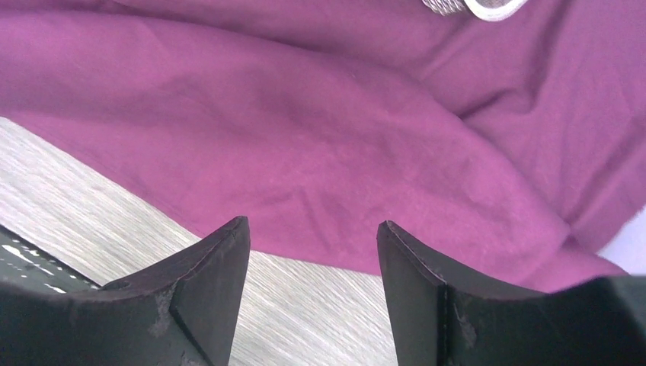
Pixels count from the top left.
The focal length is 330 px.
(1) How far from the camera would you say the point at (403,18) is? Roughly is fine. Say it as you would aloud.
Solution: twenty-seven centimetres
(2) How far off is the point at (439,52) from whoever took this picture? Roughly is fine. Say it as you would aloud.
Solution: twenty-eight centimetres
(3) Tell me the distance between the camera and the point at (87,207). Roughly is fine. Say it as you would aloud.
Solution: twenty-six centimetres
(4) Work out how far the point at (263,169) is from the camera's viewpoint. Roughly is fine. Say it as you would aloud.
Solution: twenty-eight centimetres
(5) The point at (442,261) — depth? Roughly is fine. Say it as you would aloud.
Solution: nine centimetres
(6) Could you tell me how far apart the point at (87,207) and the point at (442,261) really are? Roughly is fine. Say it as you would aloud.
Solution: twenty-eight centimetres
